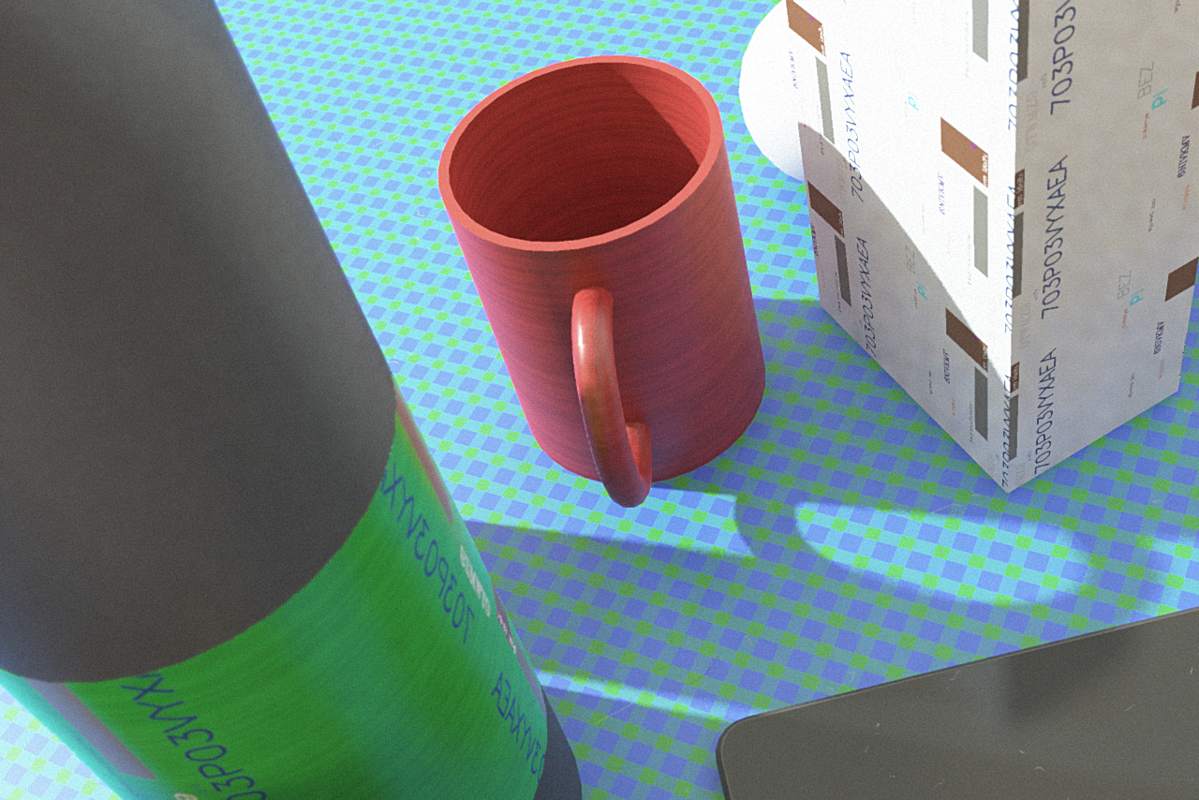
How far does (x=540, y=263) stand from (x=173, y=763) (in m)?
0.157

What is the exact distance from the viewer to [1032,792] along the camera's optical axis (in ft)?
1.104

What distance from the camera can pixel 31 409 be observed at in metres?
0.183

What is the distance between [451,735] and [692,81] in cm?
18.9

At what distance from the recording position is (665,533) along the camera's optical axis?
41.4 cm

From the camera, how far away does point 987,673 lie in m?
0.358

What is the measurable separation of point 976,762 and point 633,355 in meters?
0.133

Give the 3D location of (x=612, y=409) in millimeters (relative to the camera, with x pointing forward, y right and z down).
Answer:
(352, 3, 2)

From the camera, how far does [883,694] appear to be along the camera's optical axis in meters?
0.360

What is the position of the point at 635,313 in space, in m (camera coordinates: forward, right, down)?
(0.373, 0.009, -0.022)

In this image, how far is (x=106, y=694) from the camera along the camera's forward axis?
23.1 centimetres

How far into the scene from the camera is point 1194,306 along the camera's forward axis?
0.427 metres

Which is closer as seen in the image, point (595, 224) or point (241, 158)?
point (241, 158)

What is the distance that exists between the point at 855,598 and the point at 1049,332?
8.7 cm

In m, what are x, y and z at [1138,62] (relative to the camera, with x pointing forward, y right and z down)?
(0.306, 0.114, -0.071)

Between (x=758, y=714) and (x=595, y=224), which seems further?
(x=595, y=224)

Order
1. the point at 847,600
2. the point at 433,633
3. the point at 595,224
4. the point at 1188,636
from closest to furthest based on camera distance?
the point at 433,633, the point at 1188,636, the point at 847,600, the point at 595,224

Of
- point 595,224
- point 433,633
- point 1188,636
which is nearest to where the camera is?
point 433,633

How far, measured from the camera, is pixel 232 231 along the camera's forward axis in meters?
0.195

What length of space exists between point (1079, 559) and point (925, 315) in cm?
7.6

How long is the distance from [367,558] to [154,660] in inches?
1.49

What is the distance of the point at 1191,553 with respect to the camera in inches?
14.82

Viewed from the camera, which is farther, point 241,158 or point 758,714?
point 758,714
